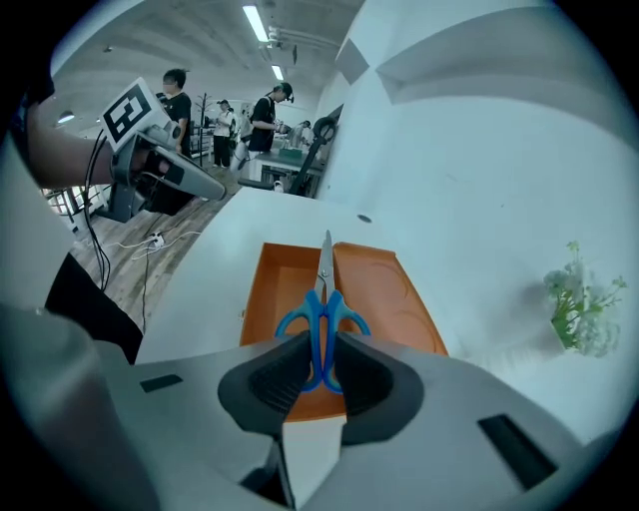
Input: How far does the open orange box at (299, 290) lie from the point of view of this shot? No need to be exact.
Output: Around 28 centimeters
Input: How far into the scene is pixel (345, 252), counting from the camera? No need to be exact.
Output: Around 28 centimeters
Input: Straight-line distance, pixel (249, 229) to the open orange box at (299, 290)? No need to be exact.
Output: Around 23 centimeters
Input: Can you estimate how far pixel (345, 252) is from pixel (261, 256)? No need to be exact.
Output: Around 15 centimeters
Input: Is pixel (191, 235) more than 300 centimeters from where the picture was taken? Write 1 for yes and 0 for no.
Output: 0
